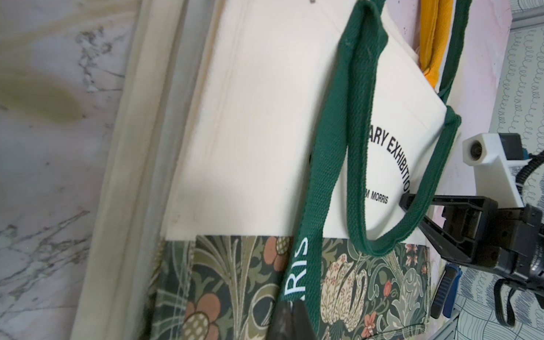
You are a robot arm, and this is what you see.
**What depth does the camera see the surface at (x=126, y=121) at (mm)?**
116 mm

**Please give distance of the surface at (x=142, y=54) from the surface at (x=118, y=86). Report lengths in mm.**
17 mm

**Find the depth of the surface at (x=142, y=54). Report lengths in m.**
0.118 m

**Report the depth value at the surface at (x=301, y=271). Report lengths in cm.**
15.5 cm

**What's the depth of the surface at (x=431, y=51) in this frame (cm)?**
25.1 cm

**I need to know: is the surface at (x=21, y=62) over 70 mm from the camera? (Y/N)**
Y

